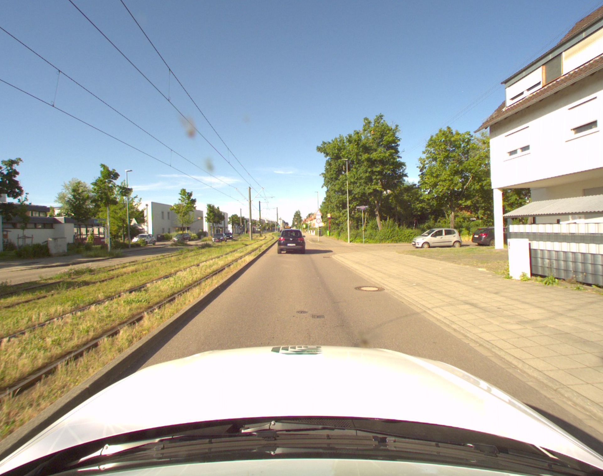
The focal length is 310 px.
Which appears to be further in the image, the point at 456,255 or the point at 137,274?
the point at 456,255

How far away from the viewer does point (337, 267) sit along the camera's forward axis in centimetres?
1305

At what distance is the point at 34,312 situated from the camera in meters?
6.02

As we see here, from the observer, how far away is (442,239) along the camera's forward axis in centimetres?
2343

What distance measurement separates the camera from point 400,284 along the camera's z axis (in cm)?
850

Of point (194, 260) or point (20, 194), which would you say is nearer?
point (194, 260)

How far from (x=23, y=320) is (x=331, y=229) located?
4771 centimetres

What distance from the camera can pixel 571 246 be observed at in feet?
22.1

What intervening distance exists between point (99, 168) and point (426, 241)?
25262 millimetres

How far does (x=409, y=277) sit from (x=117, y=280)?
9136 mm

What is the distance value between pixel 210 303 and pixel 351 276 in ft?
17.2

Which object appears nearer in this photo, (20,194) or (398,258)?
(398,258)

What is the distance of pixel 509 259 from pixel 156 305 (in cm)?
861

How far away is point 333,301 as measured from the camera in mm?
6777

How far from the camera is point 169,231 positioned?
64194mm

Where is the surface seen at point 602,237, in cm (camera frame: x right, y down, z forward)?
(579, -1, 608)

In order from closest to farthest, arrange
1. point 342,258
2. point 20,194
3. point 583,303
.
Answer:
point 583,303 → point 342,258 → point 20,194

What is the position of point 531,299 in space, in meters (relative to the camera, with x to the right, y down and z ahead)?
(4.38, 1.15, 6.01)

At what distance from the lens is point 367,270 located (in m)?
11.6

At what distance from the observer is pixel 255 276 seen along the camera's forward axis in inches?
408

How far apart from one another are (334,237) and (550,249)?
34.1m

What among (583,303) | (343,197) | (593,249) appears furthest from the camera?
(343,197)

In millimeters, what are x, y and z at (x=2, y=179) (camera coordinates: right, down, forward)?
(-24524, -4735, 24106)
